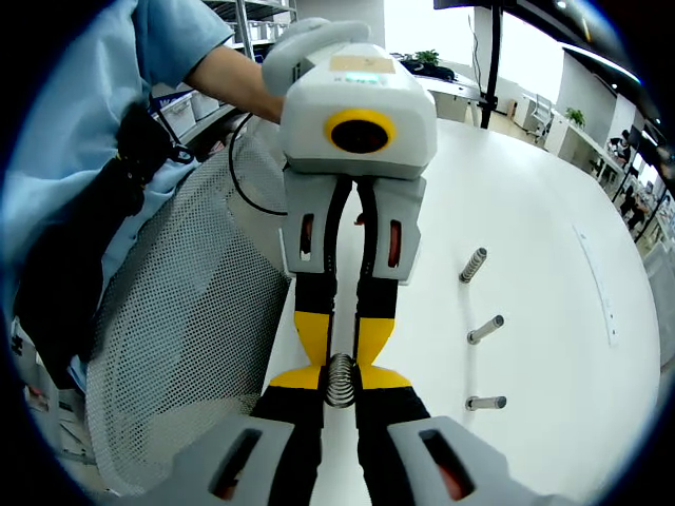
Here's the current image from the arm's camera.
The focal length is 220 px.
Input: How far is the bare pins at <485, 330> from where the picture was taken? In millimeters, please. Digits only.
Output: 178
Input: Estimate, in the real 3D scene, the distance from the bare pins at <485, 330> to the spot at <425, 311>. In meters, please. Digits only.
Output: 0.074
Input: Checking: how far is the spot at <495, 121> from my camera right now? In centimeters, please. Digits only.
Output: 252.2
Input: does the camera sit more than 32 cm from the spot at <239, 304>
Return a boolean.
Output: False
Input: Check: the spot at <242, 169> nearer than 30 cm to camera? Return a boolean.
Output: True
